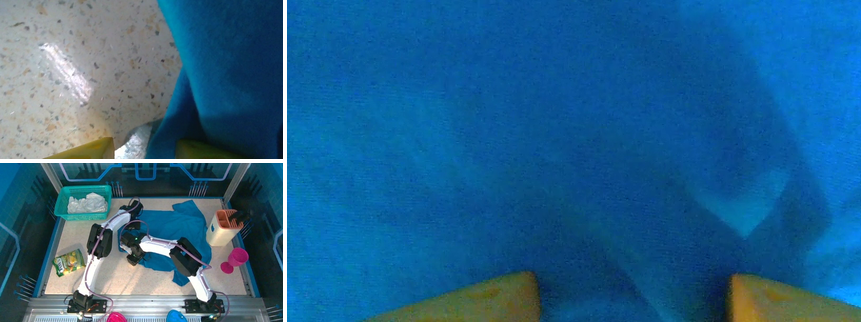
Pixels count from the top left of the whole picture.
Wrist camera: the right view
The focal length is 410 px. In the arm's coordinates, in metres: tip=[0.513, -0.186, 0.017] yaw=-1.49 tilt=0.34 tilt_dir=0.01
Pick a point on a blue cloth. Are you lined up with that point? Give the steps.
Blue cloth: pixel (604, 103)
Where the gripper would land: (629, 294)
Gap right in the picture ≈ -0.006 m
Gap up in the picture ≈ 0.044 m
Picture right, in the arm's axes = (cos(yaw), sin(yaw)) = (cos(-1.49), sin(-1.49)) = (0.081, -0.997)
Picture up, in the arm's axes = (-sin(yaw), cos(yaw)) = (0.997, 0.081)
Move = gap right × picture right + gap up × picture up = -0.006 × (0.081, -0.997) + 0.044 × (0.997, 0.081) = (0.043, 0.010) m
Target = tip + move = (0.513, -0.186) + (0.043, 0.010) = (0.556, -0.176) m
Distance to move = √(0.043² + 0.010²) = 0.044 m
Lined up (within 0.02 m)? 0.044 ≥ 0.02, so no
